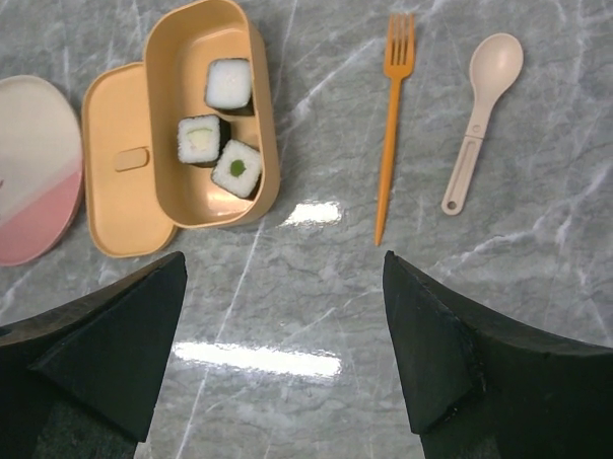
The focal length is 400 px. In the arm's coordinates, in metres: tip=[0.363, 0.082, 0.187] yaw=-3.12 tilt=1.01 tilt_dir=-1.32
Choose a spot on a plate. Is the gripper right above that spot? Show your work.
Plate: pixel (22, 152)
Going straight down, the gripper lands at: (367, 256)
Error right in the picture: about -0.374 m
Error up in the picture: about 0.111 m
Picture right, in the arm's axes = (cos(yaw), sin(yaw)) = (cos(-3.12), sin(-3.12)) = (-1.000, -0.022)
Picture up, in the arm's axes = (-sin(yaw), cos(yaw)) = (0.022, -1.000)
Move = error right * picture right + error up * picture up = -0.374 * (-1.000, -0.022) + 0.111 * (0.022, -1.000) = (0.376, -0.103) m
New position = tip + move = (0.363, 0.082) + (0.376, -0.103) = (0.739, -0.021) m
Distance to move = sqrt(0.376^2 + (-0.103)^2) = 0.390 m
Lined up (within 0.02 m)? 0.390 >= 0.02, so no
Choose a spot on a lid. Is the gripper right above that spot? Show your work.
Lid: pixel (129, 223)
Going straight down, the gripper lands at: (367, 256)
Error right in the picture: about -0.226 m
Error up in the picture: about 0.030 m
Picture right, in the arm's axes = (cos(yaw), sin(yaw)) = (cos(-3.12), sin(-3.12)) = (-1.000, -0.022)
Picture up, in the arm's axes = (-sin(yaw), cos(yaw)) = (0.022, -1.000)
Move = error right * picture right + error up * picture up = -0.226 * (-1.000, -0.022) + 0.030 * (0.022, -1.000) = (0.227, -0.025) m
New position = tip + move = (0.363, 0.082) + (0.227, -0.025) = (0.590, 0.057) m
Distance to move = sqrt(0.227^2 + (-0.025)^2) = 0.228 m
Lined up (within 0.02 m)? 0.228 >= 0.02, so no
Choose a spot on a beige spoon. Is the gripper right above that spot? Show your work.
Beige spoon: pixel (496, 61)
Going straight down, the gripper lands at: (367, 256)
Error right in the picture: about 0.096 m
Error up in the picture: about 0.139 m
Picture right, in the arm's axes = (cos(yaw), sin(yaw)) = (cos(-3.12), sin(-3.12)) = (-1.000, -0.022)
Picture up, in the arm's axes = (-sin(yaw), cos(yaw)) = (0.022, -1.000)
Move = error right * picture right + error up * picture up = 0.096 * (-1.000, -0.022) + 0.139 * (0.022, -1.000) = (-0.093, -0.141) m
New position = tip + move = (0.363, 0.082) + (-0.093, -0.141) = (0.270, -0.059) m
Distance to move = sqrt((-0.093)^2 + (-0.141)^2) = 0.169 m
Lined up (within 0.02 m)? 0.169 >= 0.02, so no
